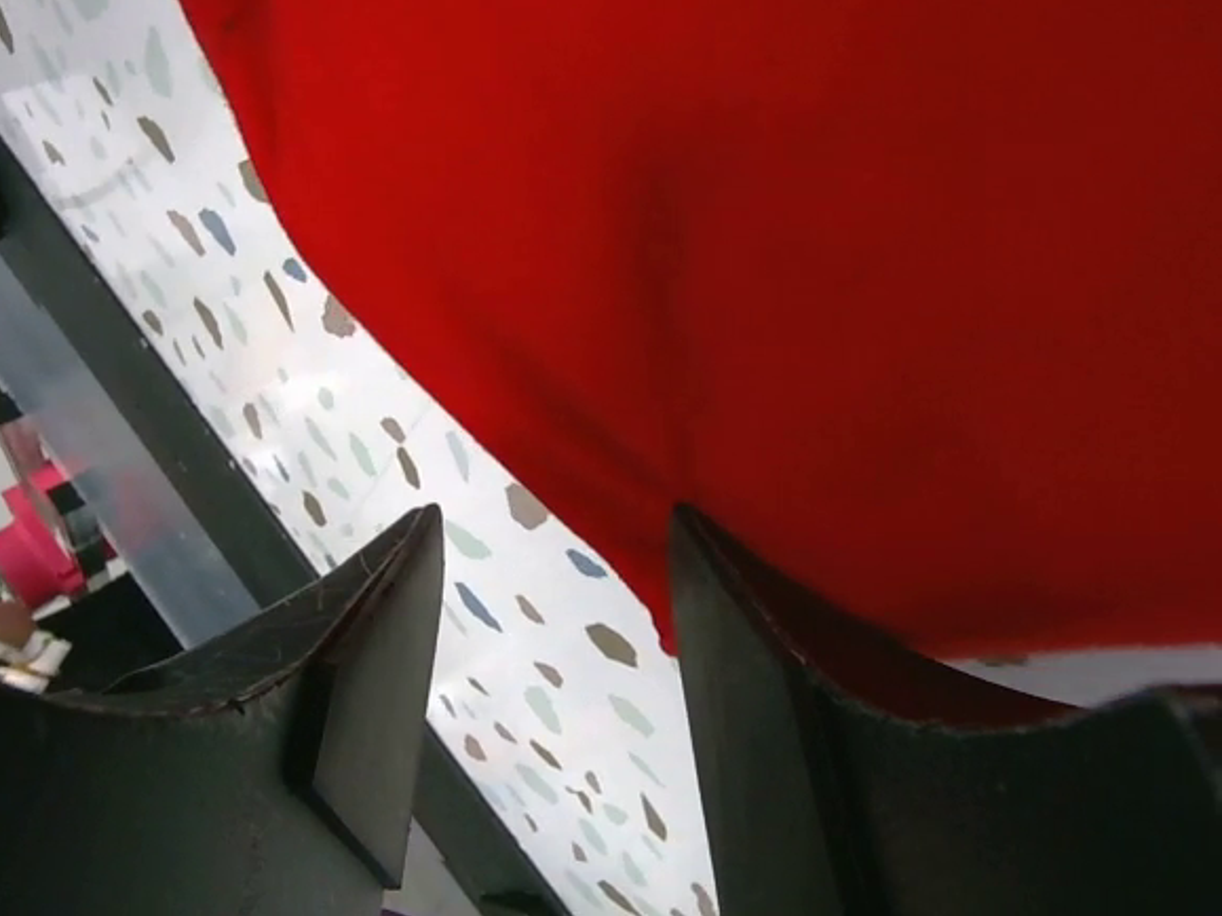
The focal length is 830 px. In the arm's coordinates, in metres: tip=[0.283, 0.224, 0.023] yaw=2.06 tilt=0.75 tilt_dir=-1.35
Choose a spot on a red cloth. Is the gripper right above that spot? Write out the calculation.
Red cloth: pixel (803, 222)
Spot straight below the gripper: (596, 493)
Offset right in the image ≈ 0.029 m
Offset up in the image ≈ 0.064 m
Image right, in the arm's axes = (cos(yaw), sin(yaw)) = (cos(2.06), sin(2.06)) = (-0.470, 0.883)
Image up, in the arm's axes = (-sin(yaw), cos(yaw)) = (-0.883, -0.470)
Move = offset right · image right + offset up · image up = 0.029 · (-0.470, 0.883) + 0.064 · (-0.883, -0.470) = (-0.070, -0.004) m
New position = tip + move = (0.283, 0.224) + (-0.070, -0.004) = (0.213, 0.220) m
Distance to move = √((-0.070)² + (-0.004)²) = 0.070 m
Lined up (within 0.02 m)? 0.070 ≥ 0.02, so no
